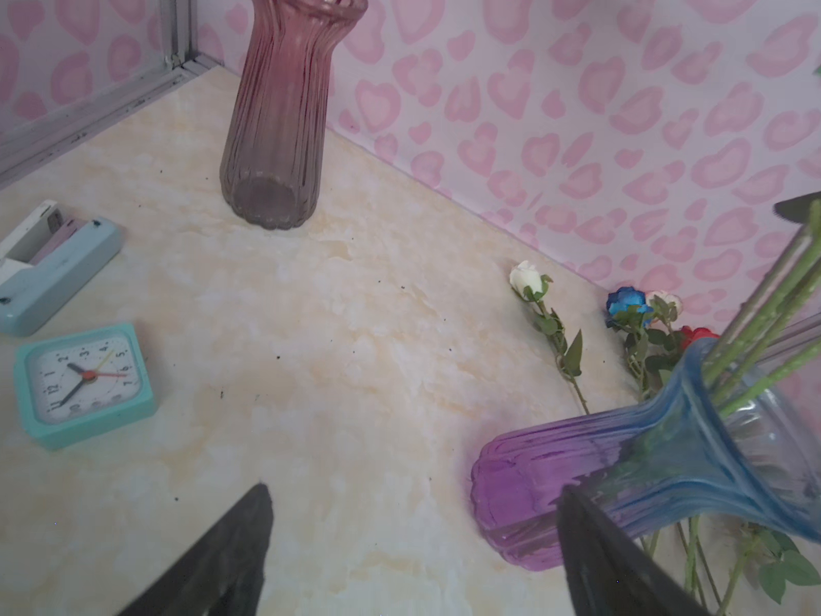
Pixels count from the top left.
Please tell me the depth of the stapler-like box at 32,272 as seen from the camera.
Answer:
24.0 cm.
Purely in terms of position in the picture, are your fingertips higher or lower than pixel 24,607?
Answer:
Higher.
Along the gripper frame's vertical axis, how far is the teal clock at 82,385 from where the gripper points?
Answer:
5.2 cm down.
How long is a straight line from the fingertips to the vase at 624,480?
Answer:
19.1 cm.
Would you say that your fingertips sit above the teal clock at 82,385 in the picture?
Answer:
No.
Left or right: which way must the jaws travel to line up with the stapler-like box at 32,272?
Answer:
Left.
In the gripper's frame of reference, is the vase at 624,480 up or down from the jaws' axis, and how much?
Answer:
10.1 cm down.
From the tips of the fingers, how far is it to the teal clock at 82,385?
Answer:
24.4 cm.
